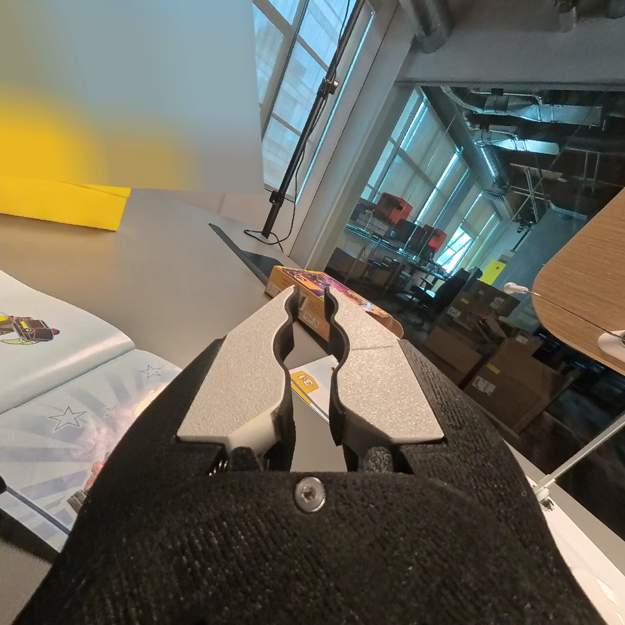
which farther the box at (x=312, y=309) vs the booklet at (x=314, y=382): box
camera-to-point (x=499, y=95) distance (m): 2.80
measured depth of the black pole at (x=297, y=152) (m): 0.74
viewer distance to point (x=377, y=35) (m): 2.84
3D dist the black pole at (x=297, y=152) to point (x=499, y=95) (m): 3.44
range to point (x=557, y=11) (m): 1.96
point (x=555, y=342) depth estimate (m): 3.63
